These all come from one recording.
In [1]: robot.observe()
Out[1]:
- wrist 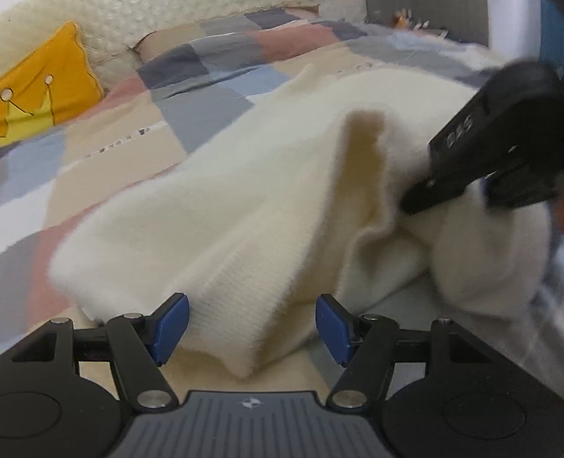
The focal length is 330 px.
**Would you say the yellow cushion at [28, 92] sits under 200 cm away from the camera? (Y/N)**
Y

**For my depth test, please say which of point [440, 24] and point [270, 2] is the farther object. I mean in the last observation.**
point [440, 24]

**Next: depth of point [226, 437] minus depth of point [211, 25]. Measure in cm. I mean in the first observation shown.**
-92.9

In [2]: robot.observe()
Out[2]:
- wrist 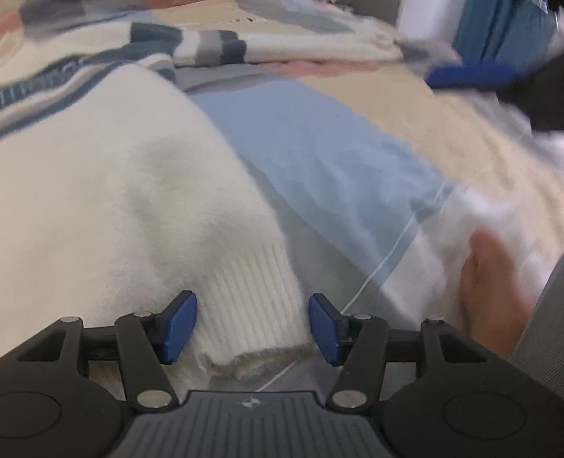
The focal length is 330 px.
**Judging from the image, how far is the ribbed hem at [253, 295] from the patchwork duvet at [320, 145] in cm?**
17.1

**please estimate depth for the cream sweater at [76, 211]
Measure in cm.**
14.9

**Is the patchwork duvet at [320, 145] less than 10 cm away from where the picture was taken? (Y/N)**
N

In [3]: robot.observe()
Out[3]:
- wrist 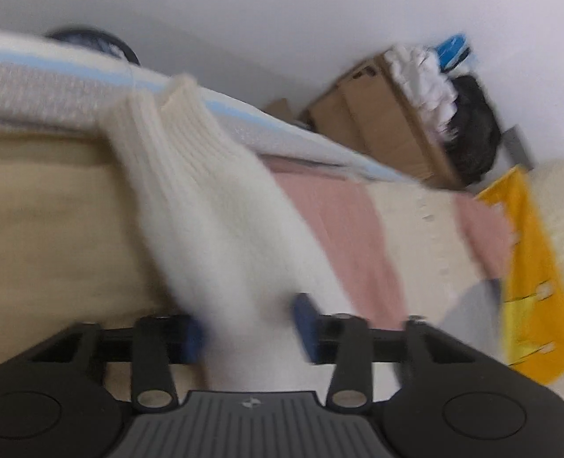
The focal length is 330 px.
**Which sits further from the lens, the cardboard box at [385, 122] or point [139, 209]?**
cardboard box at [385, 122]

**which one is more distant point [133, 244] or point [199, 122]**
point [199, 122]

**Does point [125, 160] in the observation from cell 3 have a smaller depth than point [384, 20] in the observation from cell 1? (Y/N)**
Y

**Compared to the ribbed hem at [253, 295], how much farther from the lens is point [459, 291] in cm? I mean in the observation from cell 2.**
3.2

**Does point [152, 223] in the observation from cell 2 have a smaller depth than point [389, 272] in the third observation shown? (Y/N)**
Y

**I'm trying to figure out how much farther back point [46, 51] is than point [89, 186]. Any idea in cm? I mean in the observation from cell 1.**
30.6

